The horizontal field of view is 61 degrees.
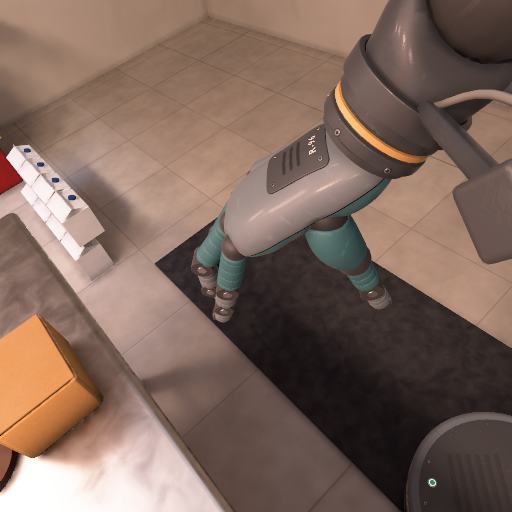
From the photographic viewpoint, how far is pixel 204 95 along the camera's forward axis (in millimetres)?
2961

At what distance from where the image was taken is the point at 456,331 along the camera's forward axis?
1.523m

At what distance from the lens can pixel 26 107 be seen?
3255 mm

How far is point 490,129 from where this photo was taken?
2.185 meters

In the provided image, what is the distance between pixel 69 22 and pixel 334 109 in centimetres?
365.5

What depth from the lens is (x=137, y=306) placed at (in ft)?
6.203

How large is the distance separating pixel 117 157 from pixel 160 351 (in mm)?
1457

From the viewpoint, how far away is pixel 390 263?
5.840 ft

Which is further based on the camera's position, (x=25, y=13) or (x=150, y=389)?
(x=25, y=13)

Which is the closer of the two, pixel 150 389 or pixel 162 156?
pixel 150 389

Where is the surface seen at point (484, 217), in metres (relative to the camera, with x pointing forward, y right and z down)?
(0.124, 0.066, -0.011)

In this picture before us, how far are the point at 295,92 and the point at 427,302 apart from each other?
67.63 inches

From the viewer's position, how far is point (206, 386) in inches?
62.52

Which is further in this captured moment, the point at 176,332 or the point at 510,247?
the point at 176,332

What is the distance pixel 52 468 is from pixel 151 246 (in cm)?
154.2

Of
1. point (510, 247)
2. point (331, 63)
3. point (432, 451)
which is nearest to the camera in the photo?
point (510, 247)

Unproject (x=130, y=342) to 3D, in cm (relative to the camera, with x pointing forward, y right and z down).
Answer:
(177.7, -51.7, 35.6)

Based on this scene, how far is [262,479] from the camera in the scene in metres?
1.352

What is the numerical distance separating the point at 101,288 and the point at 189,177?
795mm

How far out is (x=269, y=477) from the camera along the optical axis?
53.23 inches

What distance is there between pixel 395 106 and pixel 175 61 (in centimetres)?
359.5

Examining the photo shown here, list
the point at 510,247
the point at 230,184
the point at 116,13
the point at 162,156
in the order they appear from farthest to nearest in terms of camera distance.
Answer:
the point at 116,13 → the point at 162,156 → the point at 230,184 → the point at 510,247

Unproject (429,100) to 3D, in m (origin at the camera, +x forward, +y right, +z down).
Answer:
(0.179, 0.072, -0.065)
